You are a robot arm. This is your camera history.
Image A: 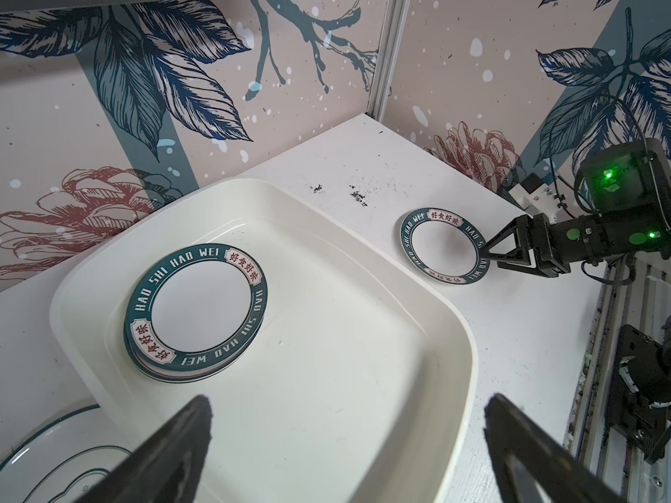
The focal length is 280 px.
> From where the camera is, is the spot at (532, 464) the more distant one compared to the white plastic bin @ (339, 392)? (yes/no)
no
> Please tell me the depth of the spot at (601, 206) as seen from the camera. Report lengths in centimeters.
Close to 33.0 centimeters.
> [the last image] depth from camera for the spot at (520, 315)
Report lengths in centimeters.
Approximately 48.6 centimeters.
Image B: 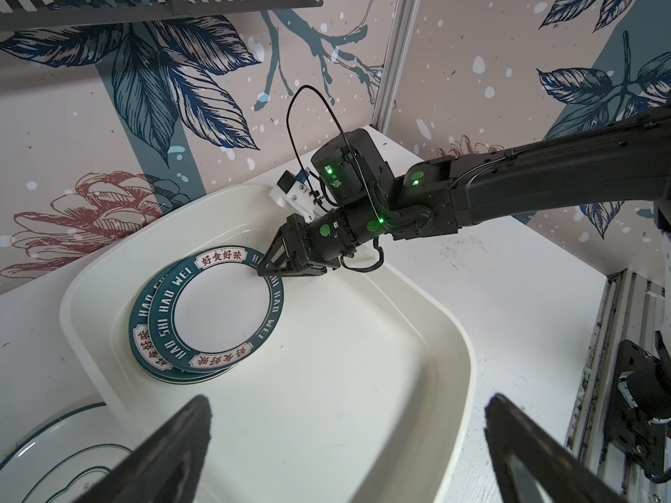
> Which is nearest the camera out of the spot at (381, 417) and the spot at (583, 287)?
The spot at (381, 417) sits closer.
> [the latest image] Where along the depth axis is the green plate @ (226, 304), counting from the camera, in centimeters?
Maybe 43.9 centimeters.
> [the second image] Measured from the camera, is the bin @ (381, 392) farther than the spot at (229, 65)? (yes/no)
no
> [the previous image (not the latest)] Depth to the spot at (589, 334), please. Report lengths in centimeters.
Somewhere near 48.3 centimeters.
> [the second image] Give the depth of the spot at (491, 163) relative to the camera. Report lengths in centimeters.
Approximately 26.6 centimeters.
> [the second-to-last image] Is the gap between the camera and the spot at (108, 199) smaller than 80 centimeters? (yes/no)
yes
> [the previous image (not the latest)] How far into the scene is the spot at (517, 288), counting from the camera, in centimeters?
The spot at (517, 288) sits about 52.0 centimeters away.
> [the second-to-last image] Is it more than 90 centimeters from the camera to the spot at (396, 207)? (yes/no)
no
